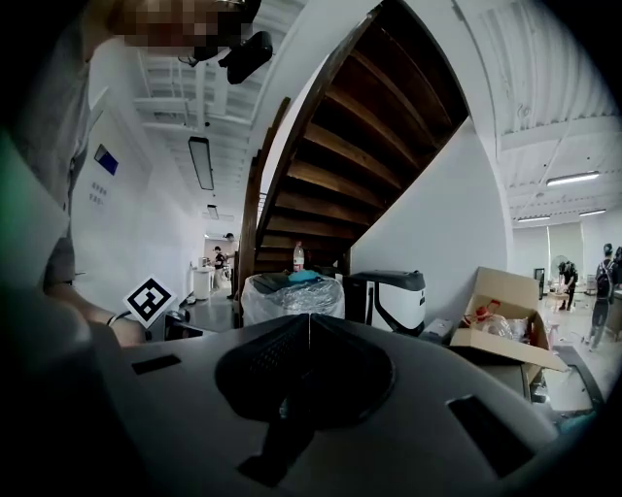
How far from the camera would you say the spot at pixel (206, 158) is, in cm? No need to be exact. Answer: It's 131 cm away.
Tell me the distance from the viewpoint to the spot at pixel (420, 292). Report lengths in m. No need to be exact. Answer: Close to 0.97 m.
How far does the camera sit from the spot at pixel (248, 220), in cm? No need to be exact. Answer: Close to 148 cm.
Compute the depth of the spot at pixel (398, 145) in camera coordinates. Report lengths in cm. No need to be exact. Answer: Around 95 cm.
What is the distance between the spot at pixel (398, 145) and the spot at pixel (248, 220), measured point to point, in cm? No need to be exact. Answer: Estimated: 158 cm.
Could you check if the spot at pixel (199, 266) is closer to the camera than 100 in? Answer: No
